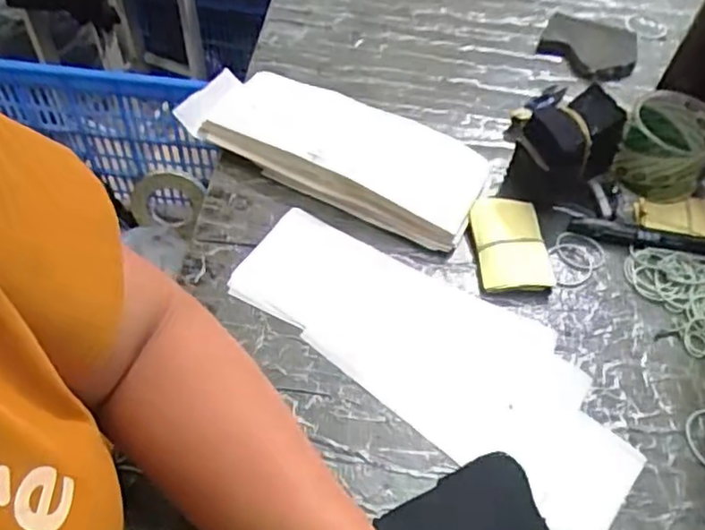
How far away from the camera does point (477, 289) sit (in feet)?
1.814

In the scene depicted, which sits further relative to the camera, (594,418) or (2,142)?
(594,418)

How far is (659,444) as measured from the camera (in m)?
0.478

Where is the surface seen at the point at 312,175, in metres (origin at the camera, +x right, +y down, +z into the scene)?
(-0.036, -0.081, 0.588)

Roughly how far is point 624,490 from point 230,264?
34.5cm

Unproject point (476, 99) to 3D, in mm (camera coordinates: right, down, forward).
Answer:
(133, -178, 698)

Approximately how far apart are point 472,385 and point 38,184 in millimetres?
333

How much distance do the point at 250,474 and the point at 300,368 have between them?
0.161 m

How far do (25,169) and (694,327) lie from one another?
50.3 cm

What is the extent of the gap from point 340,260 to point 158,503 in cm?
24.4

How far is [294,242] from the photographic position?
0.569 m

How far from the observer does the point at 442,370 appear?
503 mm

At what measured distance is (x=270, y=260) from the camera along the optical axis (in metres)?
0.554

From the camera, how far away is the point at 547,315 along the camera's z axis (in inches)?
21.08

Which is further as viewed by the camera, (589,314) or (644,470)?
(589,314)

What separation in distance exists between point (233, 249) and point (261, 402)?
219 millimetres

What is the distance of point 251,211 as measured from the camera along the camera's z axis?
582 millimetres

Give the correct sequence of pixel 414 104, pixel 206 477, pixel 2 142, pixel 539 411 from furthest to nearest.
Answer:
pixel 414 104
pixel 539 411
pixel 206 477
pixel 2 142

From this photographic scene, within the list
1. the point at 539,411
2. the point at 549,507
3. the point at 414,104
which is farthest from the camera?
the point at 414,104

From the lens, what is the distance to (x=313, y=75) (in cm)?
69.5

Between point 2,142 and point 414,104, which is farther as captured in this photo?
point 414,104

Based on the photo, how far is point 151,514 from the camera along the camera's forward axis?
0.417 meters

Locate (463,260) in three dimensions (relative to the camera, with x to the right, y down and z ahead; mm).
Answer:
(97, -4, 566)
